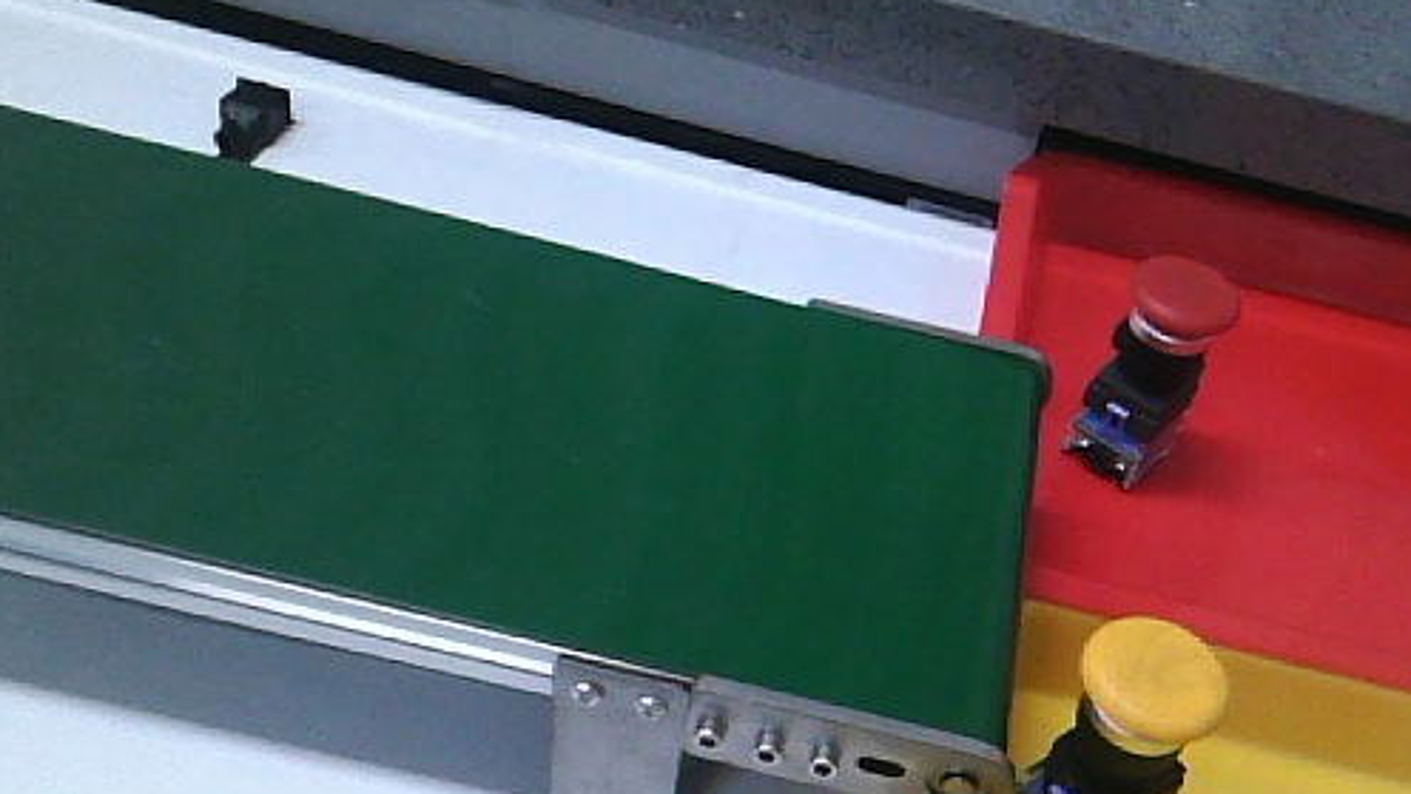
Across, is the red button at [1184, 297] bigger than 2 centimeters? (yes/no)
Yes.
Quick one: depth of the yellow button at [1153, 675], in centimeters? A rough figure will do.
35 centimeters.
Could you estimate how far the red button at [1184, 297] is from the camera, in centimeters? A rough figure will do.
46 centimeters.
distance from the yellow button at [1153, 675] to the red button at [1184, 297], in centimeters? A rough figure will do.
16 centimeters.
